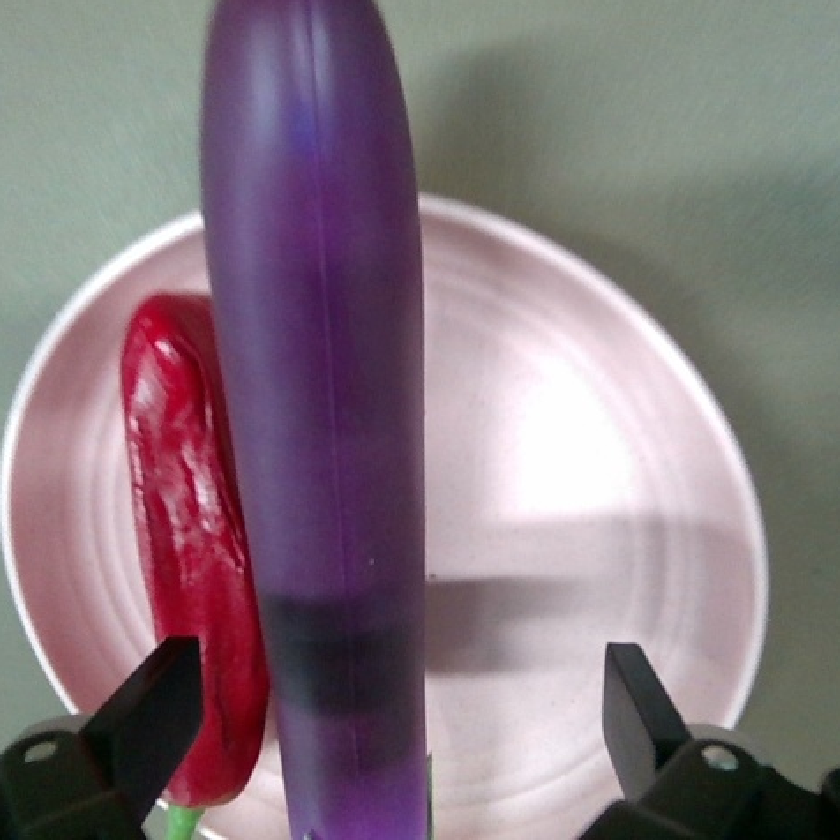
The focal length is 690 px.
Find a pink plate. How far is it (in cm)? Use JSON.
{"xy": [585, 486], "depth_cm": 17.5}
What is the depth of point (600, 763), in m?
0.190
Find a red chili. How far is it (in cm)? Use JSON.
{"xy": [193, 540], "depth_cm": 16.4}
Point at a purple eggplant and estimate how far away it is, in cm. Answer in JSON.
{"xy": [320, 436], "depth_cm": 12.3}
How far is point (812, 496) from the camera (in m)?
0.171
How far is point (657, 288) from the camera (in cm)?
16.4
